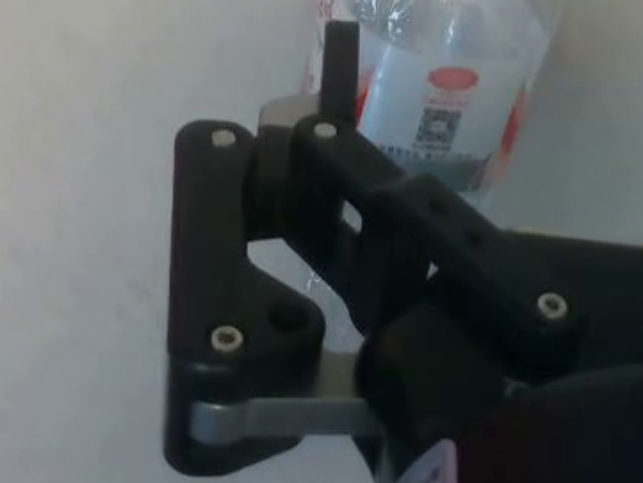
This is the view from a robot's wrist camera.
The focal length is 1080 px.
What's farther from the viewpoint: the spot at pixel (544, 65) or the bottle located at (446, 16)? The spot at pixel (544, 65)
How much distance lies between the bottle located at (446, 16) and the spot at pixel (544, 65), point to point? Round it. 3 inches
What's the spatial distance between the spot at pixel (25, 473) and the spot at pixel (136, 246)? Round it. 6 inches
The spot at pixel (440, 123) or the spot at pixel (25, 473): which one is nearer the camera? The spot at pixel (440, 123)
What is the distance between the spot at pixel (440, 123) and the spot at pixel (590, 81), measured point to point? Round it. 4 inches
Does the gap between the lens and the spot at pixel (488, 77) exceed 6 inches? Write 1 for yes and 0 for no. 1
